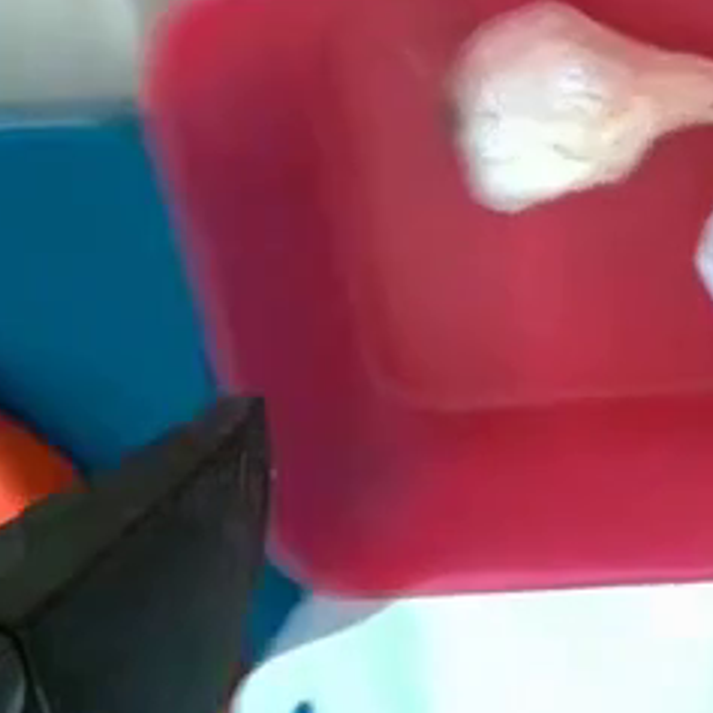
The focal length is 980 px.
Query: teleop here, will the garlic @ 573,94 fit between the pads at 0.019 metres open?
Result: No.
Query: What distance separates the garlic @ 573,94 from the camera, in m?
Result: 0.187 metres.
